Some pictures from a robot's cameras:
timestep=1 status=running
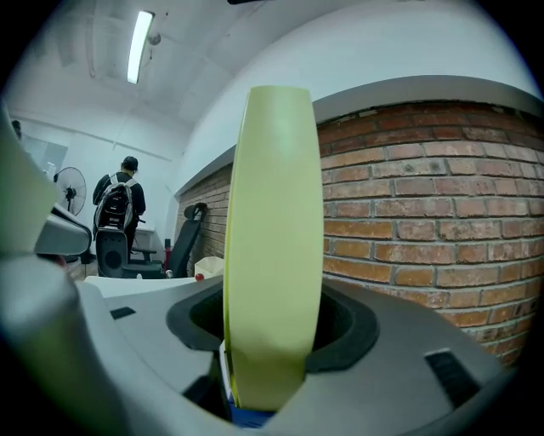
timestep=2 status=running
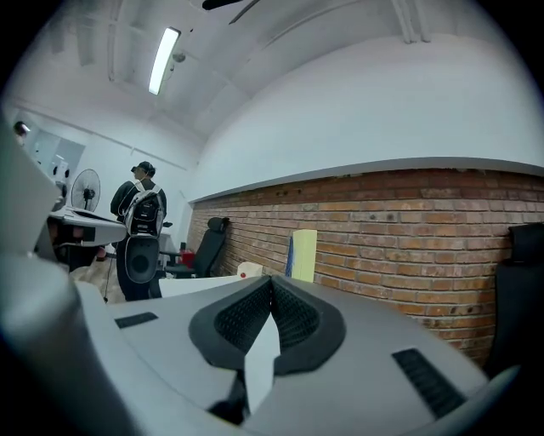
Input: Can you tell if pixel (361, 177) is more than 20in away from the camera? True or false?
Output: true
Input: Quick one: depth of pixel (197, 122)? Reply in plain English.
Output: The distance between the camera and pixel (197, 122) comes out to 87.7in.
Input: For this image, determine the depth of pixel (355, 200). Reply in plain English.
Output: In this image, the depth of pixel (355, 200) is roughly 24.0in.
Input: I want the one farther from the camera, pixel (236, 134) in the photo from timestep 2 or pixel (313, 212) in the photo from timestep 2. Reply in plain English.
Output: Between pixel (236, 134) in the photo from timestep 2 and pixel (313, 212) in the photo from timestep 2, the more distant from the lens is pixel (236, 134) in the photo from timestep 2.
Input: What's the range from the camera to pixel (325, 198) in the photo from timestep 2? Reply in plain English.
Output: Measured from the camera, pixel (325, 198) in the photo from timestep 2 is 28.6in away.
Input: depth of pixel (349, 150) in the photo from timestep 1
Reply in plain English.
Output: Pixel (349, 150) in the photo from timestep 1 has a depth from the camera of 14.7in.
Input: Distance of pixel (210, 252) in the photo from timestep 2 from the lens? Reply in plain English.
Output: The range from the camera to pixel (210, 252) in the photo from timestep 2 is 45.3in.
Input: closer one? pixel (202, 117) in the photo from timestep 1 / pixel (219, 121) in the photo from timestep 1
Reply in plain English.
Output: Of pixel (202, 117) in the photo from timestep 1 and pixel (219, 121) in the photo from timestep 1, nearest the camera position is pixel (219, 121) in the photo from timestep 1.
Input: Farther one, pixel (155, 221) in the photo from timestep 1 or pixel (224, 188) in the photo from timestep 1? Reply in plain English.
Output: In terms of distance to the camera, between pixel (155, 221) in the photo from timestep 1 and pixel (224, 188) in the photo from timestep 1 the larger belongs to pixel (155, 221) in the photo from timestep 1.
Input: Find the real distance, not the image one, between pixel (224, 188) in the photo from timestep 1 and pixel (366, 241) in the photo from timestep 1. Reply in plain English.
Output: The straight-line distance between pixel (224, 188) in the photo from timestep 1 and pixel (366, 241) in the photo from timestep 1 is 36.0in.
